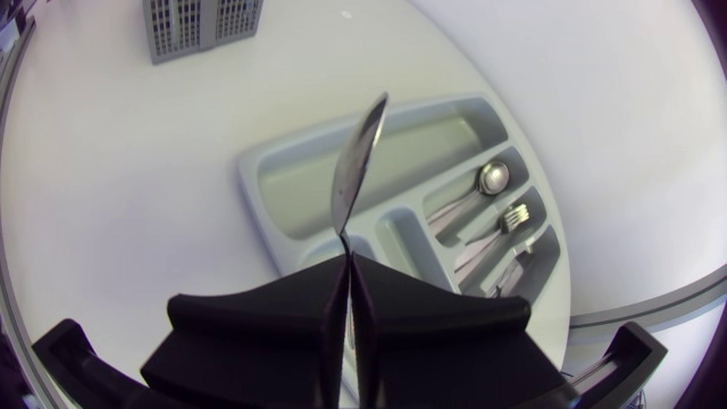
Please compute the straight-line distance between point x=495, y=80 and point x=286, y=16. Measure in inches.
18.3 inches
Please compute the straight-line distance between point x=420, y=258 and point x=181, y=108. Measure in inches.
10.8 inches
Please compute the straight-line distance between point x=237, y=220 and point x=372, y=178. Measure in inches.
5.4 inches
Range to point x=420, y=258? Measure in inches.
8.8 inches
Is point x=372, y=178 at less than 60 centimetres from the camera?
Yes
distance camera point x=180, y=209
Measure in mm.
181 millimetres
